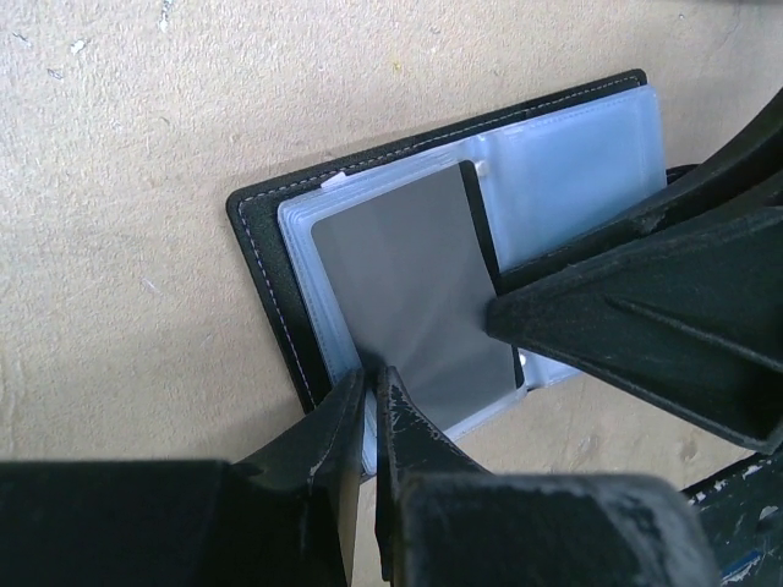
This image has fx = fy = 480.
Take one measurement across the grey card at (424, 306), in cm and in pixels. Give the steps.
Real span: about 4.9 cm
Endpoints: (351, 335), (490, 281)
Span in pixels = sqrt((490 - 351)^2 + (335 - 281)^2) = 149 px
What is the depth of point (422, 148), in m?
0.14
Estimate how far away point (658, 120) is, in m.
0.17
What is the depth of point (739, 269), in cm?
11.7
